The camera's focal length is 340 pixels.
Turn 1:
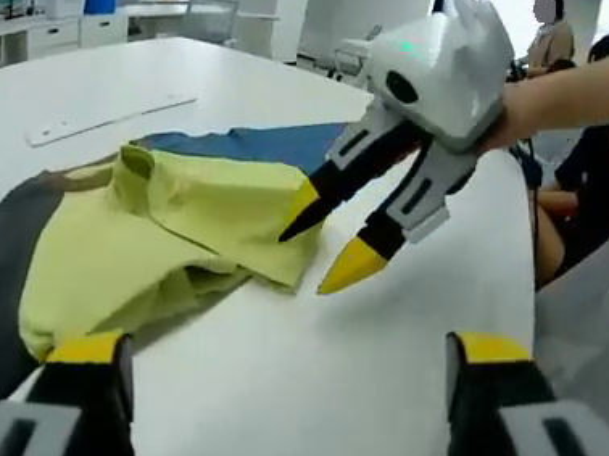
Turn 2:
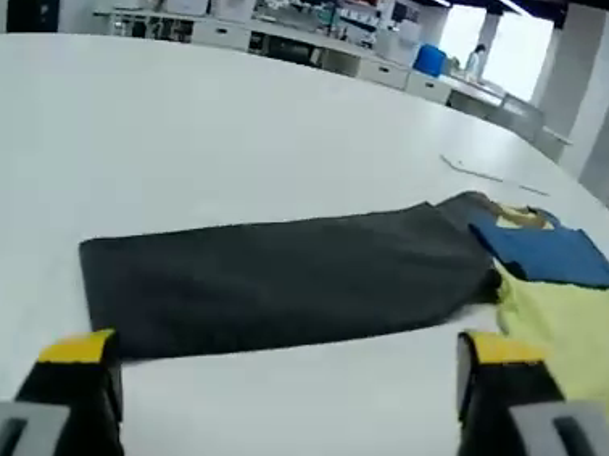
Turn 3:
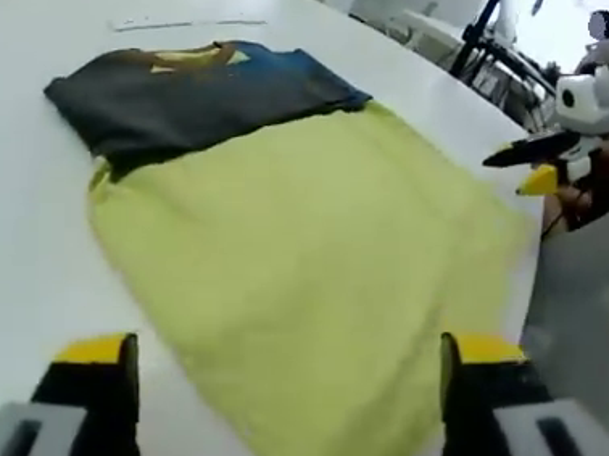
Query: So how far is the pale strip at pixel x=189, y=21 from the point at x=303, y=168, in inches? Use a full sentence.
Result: The 3D distance between the pale strip at pixel x=189, y=21 and the point at x=303, y=168 comes to 14.5 inches.
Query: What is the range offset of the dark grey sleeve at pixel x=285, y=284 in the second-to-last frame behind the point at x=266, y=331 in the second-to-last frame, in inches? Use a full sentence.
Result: The depth of the dark grey sleeve at pixel x=285, y=284 in the second-to-last frame minus the depth of the point at x=266, y=331 in the second-to-last frame comes out to 1.2 inches.
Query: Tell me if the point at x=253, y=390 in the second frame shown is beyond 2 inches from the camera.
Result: yep
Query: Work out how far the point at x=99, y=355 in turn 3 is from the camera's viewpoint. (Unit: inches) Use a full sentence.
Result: As far as I can tell, the point at x=99, y=355 in turn 3 is 3.4 inches from the camera.
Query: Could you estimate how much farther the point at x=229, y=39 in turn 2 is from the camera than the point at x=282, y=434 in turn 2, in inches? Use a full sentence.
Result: How much farther the point at x=229, y=39 in turn 2 is than the point at x=282, y=434 in turn 2 from the camera: 71.6 inches.
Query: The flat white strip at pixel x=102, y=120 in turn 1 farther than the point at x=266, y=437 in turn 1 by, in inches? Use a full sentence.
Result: Relative to the point at x=266, y=437 in turn 1, the flat white strip at pixel x=102, y=120 in turn 1 is further back by 9.9 inches.
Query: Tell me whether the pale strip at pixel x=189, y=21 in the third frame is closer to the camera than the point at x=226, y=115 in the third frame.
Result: nope
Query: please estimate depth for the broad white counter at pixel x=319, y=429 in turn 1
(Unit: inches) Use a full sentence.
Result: Measured from the camera, the broad white counter at pixel x=319, y=429 in turn 1 is 6.8 inches away.
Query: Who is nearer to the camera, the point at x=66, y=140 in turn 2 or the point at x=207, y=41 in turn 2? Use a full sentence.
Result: Weighing the point at x=66, y=140 in turn 2 against the point at x=207, y=41 in turn 2 for camera distance, the nearer is the point at x=66, y=140 in turn 2.
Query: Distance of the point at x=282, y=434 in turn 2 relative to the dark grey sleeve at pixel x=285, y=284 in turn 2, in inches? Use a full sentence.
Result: The distance from the dark grey sleeve at pixel x=285, y=284 in turn 2 to the point at x=282, y=434 in turn 2 is 3.8 inches.
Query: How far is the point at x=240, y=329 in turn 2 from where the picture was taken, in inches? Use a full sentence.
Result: Measured from the camera, the point at x=240, y=329 in turn 2 is 7.0 inches away.
